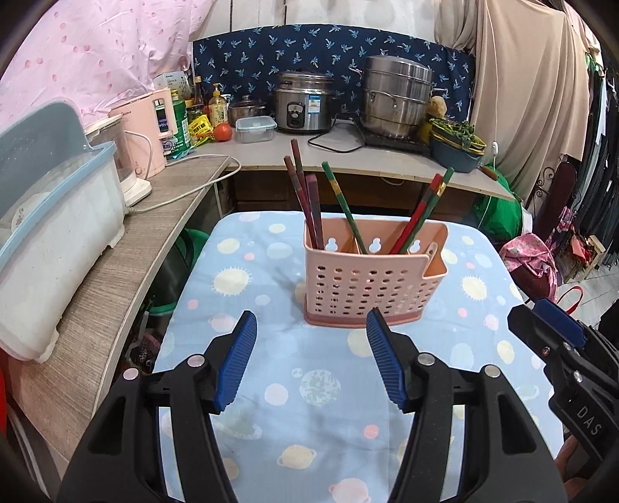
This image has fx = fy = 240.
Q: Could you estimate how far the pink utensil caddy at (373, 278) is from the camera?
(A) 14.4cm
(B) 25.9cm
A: B
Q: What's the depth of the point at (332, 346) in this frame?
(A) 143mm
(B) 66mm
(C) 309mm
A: C
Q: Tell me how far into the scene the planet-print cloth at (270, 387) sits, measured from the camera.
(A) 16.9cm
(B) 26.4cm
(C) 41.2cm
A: B
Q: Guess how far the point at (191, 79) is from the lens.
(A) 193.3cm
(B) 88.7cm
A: B
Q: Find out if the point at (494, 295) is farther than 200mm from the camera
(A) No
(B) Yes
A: B
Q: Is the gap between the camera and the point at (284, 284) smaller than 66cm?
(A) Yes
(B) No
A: A
